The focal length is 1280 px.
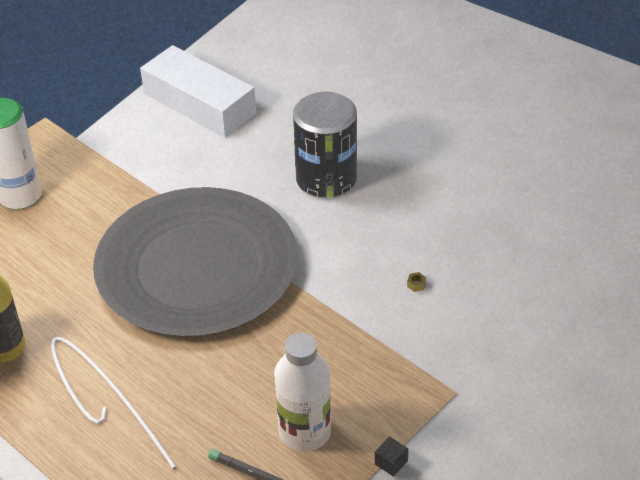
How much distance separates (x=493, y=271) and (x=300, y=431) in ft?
1.068

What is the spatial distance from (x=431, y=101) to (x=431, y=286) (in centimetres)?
32.2

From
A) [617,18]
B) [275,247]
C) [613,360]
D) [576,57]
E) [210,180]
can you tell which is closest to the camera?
[613,360]

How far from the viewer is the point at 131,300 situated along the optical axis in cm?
141.1

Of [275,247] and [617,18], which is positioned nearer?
[275,247]

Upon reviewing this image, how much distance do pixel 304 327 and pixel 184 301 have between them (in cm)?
13.8

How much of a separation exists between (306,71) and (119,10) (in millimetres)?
1306

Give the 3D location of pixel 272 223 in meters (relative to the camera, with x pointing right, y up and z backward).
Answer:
(-0.055, 0.019, -1.486)

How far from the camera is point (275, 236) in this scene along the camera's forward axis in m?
1.473

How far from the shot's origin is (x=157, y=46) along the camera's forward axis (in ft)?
9.206

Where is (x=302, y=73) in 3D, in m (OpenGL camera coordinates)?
(-0.023, 0.221, -1.704)

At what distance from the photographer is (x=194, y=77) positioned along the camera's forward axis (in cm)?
163.2

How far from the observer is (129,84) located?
271.6 cm

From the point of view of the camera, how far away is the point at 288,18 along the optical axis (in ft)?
5.873

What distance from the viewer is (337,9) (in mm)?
1803

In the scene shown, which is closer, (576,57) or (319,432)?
(319,432)

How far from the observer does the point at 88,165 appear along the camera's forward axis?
5.194ft

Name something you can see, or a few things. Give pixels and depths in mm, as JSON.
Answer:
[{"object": "bottle", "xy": [303, 395], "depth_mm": 1215}, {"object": "block", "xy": [199, 91], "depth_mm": 1612}]
